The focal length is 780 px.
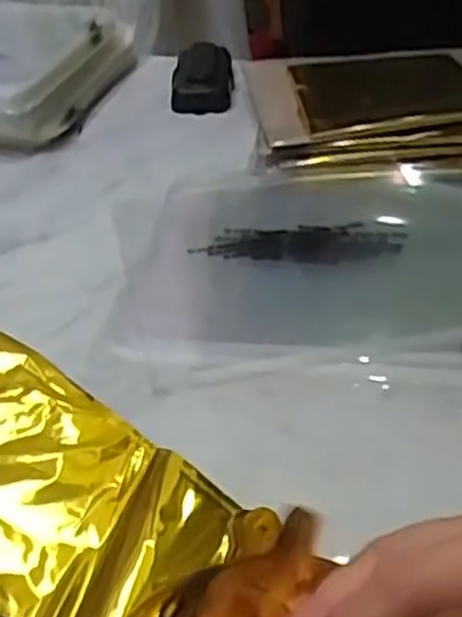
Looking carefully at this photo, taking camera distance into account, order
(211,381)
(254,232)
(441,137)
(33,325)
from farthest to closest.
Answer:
1. (441,137)
2. (254,232)
3. (33,325)
4. (211,381)

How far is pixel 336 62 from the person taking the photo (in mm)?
684

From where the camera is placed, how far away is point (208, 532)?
12.26 inches

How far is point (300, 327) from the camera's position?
1.438ft

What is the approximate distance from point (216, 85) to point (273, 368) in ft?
1.162

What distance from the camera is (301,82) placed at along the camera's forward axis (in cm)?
65.8

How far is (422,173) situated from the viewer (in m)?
0.558

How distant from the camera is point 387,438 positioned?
373 mm

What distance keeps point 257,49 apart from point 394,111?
1.984 feet

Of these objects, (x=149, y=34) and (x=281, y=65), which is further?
(x=149, y=34)

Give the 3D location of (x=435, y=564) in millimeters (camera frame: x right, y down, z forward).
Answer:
(59, 74, 226)

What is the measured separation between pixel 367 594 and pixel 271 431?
0.514ft

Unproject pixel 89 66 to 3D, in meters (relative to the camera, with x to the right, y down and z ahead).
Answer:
(-0.127, -0.215, 0.701)

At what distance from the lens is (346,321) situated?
17.37 inches

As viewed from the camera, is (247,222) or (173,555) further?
(247,222)

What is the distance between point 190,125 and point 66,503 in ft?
1.342

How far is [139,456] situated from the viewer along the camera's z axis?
1.160 ft

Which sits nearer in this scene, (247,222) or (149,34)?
(247,222)

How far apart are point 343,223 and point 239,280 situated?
0.091 metres

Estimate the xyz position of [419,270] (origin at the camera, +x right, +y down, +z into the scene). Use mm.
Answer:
(112, -22, 478)

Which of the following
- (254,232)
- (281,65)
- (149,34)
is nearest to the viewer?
(254,232)

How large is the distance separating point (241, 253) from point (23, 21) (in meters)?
0.464

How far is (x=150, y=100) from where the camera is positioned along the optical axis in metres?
0.697
